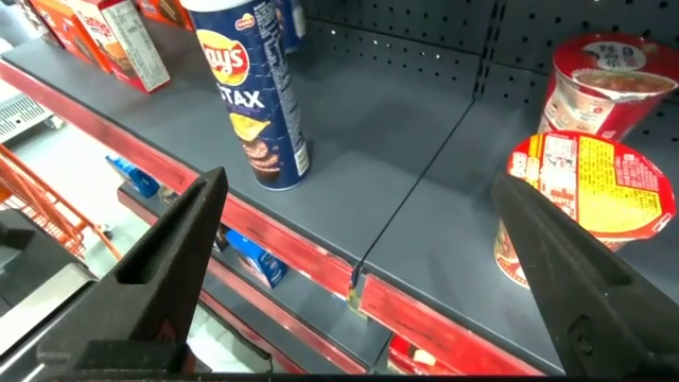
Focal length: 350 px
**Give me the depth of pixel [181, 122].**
49.5 cm

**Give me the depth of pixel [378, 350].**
63.8 cm

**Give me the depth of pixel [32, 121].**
198.0 cm

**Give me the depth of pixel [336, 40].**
53.6 cm

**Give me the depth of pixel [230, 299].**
106.8 cm

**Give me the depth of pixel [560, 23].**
37.1 cm

